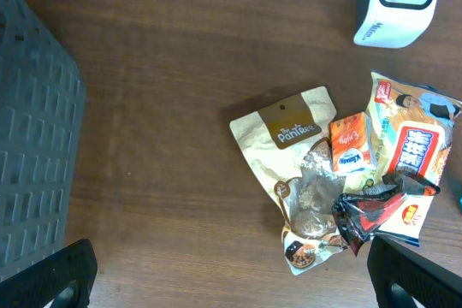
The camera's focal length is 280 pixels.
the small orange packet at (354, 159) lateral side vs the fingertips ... Right
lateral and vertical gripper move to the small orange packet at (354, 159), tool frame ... Right: 15.3 cm, then down: 8.8 cm
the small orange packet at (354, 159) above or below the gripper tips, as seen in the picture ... Above
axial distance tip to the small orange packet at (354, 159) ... 24.2 cm
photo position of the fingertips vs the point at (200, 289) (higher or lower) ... Higher
